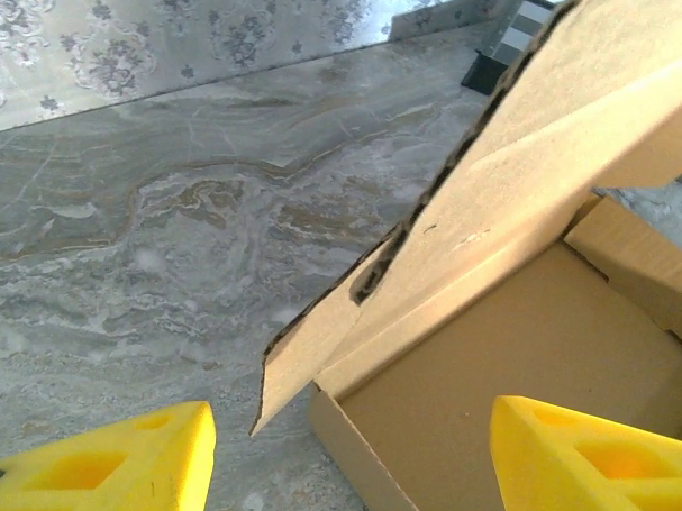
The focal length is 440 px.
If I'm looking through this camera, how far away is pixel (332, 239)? 13.5 in
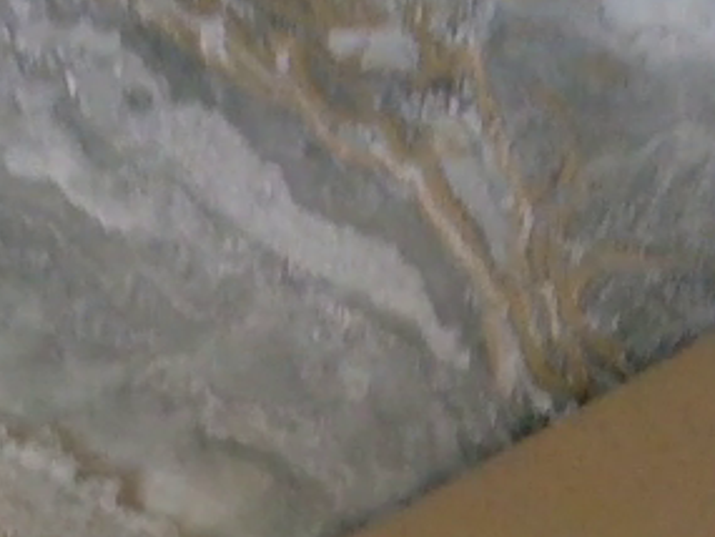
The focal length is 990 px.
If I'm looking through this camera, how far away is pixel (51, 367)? 6.2 in
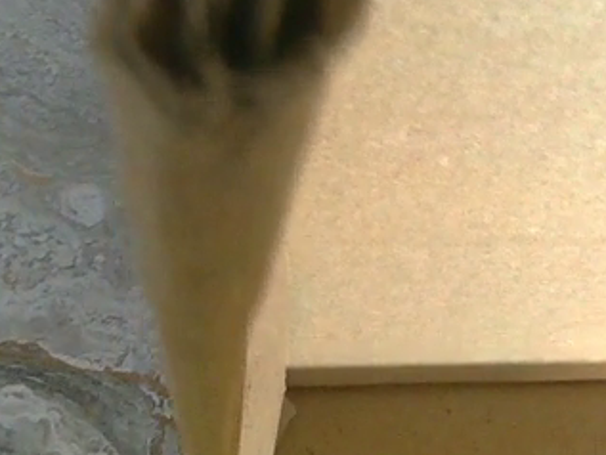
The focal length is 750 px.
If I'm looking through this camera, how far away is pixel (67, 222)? 6.9 in
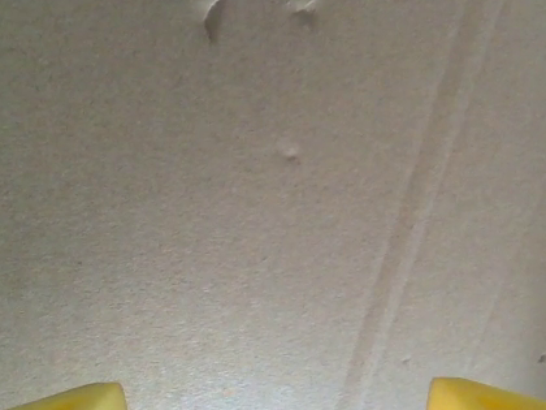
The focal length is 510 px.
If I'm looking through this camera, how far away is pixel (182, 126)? 4.3 in
